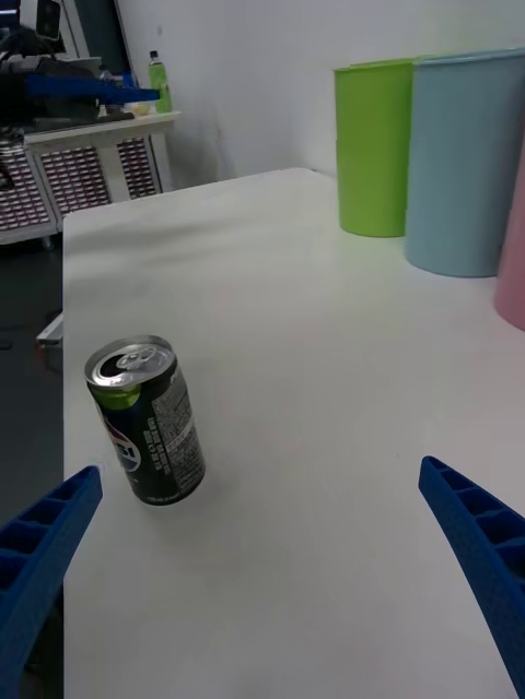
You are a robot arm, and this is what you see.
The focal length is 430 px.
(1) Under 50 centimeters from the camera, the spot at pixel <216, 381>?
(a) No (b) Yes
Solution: (b)
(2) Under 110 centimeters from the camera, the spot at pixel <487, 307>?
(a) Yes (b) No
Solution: (a)
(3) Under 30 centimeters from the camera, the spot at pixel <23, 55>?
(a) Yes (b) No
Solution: (b)
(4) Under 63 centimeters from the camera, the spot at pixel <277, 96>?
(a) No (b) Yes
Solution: (a)
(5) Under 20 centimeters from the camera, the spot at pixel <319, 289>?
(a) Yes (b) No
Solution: (b)
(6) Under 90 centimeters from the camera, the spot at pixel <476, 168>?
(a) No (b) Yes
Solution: (b)
